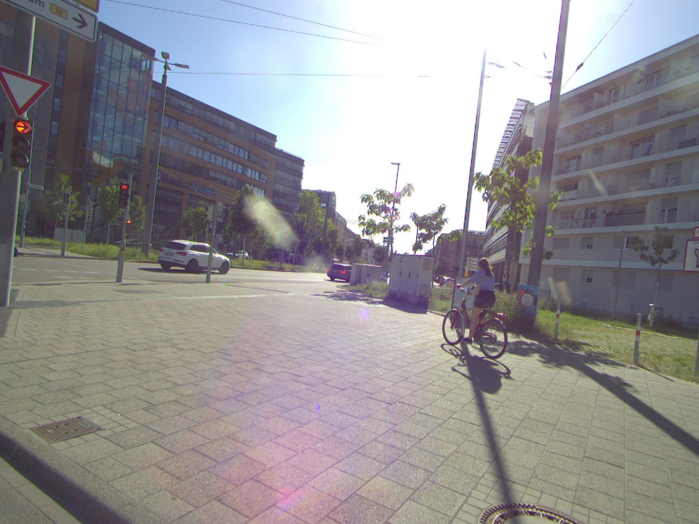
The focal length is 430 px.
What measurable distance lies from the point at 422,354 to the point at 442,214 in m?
25.2

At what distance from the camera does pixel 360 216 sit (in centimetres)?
2457

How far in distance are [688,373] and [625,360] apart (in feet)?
3.42

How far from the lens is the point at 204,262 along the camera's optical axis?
2419 cm

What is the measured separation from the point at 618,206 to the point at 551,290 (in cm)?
1041

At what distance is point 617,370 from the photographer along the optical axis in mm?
7383

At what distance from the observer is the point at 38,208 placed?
6033 cm

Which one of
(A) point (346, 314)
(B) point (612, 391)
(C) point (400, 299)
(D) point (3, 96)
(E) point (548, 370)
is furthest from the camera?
(C) point (400, 299)

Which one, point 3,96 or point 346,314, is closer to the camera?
point 3,96

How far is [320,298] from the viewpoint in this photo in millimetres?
15650

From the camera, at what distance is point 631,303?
35.7 m

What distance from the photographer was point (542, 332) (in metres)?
11.3

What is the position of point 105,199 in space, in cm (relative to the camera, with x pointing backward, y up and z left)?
(-4371, 587, 2400)

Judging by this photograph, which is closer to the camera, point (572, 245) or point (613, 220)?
point (613, 220)

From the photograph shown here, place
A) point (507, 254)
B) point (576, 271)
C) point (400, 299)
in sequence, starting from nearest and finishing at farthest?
point (400, 299)
point (576, 271)
point (507, 254)

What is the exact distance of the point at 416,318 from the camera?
40.5 ft

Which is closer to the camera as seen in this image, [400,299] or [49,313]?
[49,313]

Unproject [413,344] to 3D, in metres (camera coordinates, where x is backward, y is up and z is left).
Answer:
(-7.89, -1.48, -1.20)

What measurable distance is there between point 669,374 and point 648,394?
234 centimetres

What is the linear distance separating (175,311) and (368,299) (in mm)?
9006

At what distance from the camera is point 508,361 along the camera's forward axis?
7.12m

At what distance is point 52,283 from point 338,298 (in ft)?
29.4

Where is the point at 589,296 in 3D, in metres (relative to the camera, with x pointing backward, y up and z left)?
(-39.86, -3.13, -22.76)
